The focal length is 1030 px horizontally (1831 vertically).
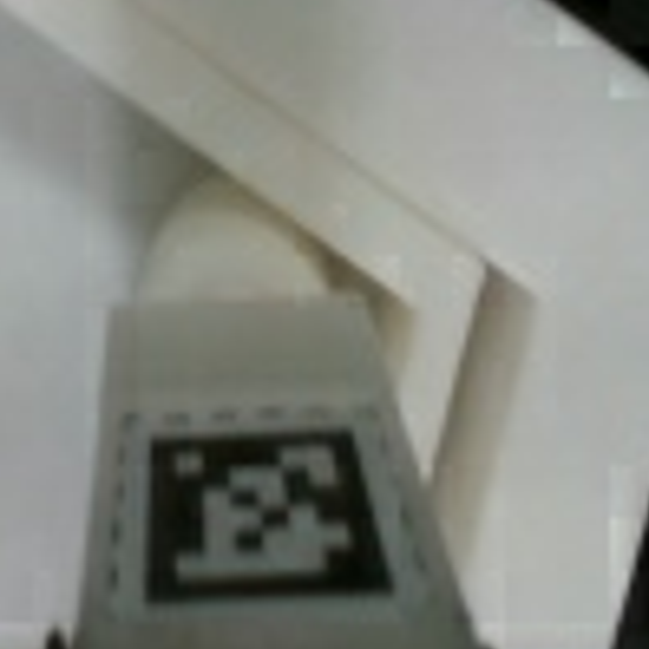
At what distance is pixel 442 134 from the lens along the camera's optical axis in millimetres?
139

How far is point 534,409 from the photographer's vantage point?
14.5cm

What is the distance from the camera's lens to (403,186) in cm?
13.9

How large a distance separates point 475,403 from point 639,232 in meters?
0.025

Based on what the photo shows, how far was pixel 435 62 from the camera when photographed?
138mm

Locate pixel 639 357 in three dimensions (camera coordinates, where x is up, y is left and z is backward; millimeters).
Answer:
(-2, -42, -145)

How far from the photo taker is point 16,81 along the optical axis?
0.158m

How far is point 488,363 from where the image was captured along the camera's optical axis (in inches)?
5.78

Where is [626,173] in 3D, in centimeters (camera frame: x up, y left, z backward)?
(1.1, -3.9, -14.2)

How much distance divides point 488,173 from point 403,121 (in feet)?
0.039

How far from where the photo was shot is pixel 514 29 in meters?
0.138

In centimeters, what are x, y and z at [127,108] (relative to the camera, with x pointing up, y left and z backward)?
(1.9, 3.1, -16.0)

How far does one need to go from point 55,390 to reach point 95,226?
0.017 metres

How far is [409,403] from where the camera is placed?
0.142 m

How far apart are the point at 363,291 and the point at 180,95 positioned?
31 mm

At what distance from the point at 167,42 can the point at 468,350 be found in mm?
49

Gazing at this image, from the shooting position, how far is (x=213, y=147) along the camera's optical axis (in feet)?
0.447
